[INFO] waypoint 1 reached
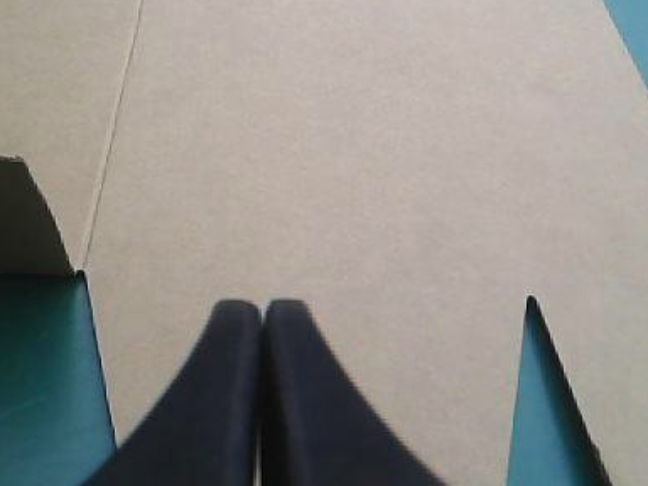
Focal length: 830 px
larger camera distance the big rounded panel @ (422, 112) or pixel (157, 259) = big rounded panel @ (422, 112)
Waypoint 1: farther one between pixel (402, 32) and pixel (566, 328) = pixel (402, 32)
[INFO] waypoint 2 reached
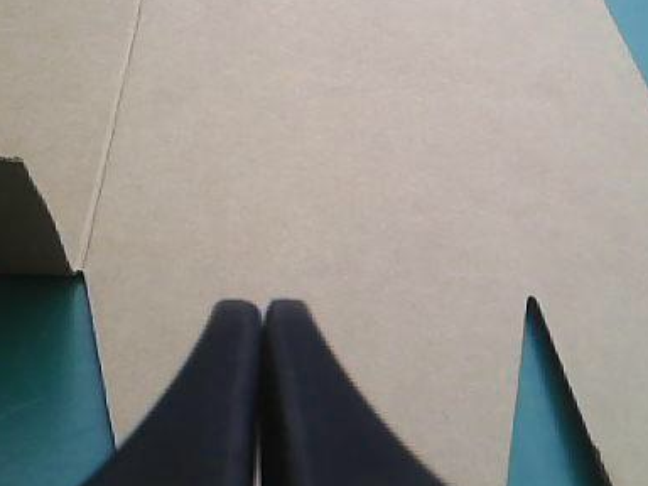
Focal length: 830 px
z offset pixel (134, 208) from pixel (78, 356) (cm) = 4.9
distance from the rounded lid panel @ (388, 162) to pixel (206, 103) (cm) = 9.4
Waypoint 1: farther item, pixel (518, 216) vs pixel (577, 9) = pixel (577, 9)
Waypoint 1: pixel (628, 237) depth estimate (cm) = 39.6
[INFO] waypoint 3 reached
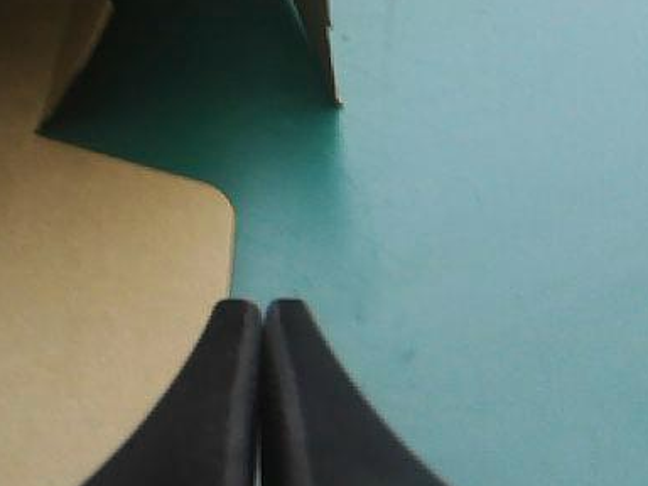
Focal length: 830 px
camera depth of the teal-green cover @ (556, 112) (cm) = 36.2
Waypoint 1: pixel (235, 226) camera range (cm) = 36.0
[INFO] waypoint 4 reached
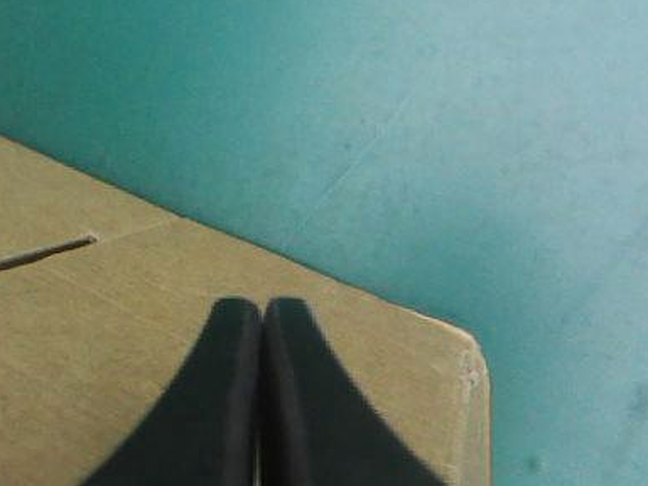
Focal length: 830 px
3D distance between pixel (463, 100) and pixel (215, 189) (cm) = 9.0
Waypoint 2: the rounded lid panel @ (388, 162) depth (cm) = 40.0
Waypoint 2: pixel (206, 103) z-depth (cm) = 40.6
